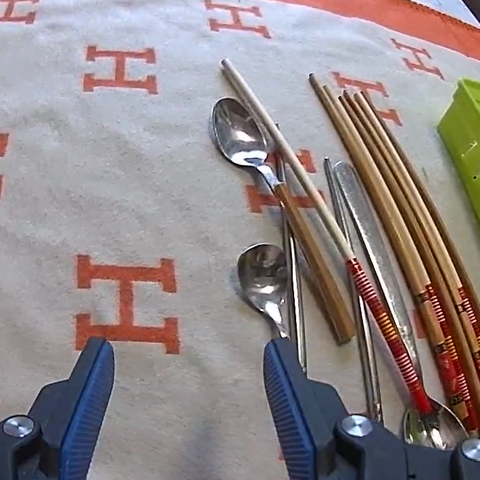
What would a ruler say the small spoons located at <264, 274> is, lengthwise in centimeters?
3.3cm
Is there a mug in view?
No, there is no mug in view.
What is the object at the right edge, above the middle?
A green plastic container
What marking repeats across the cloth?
Orange letter H shapes
